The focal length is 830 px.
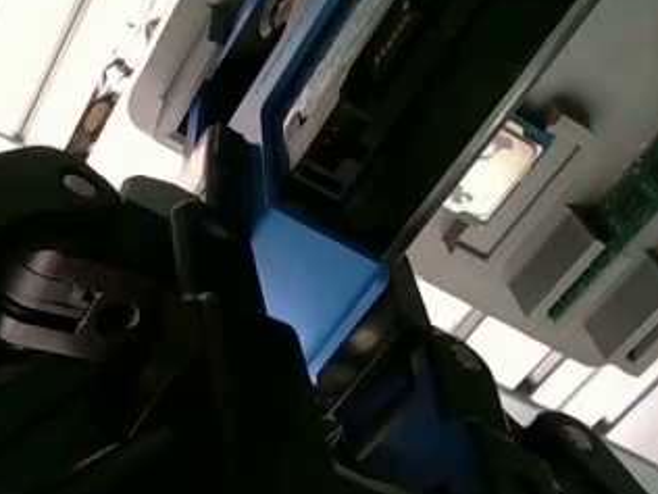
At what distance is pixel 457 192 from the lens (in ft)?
0.903

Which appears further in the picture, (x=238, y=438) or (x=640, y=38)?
(x=640, y=38)

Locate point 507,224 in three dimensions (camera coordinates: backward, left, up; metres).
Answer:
(-0.286, -0.059, 0.007)

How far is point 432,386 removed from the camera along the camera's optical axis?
0.381ft

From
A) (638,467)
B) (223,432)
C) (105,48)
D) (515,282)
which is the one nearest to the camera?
(223,432)

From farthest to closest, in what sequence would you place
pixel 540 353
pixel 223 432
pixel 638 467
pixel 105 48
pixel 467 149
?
pixel 638 467
pixel 540 353
pixel 105 48
pixel 467 149
pixel 223 432

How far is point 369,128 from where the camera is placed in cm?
12.8

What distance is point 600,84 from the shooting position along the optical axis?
0.901ft

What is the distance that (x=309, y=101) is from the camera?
0.138 m

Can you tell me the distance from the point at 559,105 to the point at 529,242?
0.048 m

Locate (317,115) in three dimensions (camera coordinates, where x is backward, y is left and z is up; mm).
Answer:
(-130, 2, 20)

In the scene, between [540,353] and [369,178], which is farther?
[540,353]

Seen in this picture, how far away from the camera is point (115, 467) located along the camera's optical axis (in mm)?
77

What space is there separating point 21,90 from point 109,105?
2.9cm

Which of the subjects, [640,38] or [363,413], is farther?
[640,38]

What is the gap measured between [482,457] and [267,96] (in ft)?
0.269

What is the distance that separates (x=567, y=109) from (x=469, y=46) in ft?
0.534

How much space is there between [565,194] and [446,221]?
0.042 meters

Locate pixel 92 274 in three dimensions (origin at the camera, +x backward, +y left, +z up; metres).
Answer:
(-0.103, 0.030, -0.003)

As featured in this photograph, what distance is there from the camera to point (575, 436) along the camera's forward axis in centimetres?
12.4

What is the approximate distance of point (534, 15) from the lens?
0.399ft

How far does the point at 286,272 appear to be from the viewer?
125mm
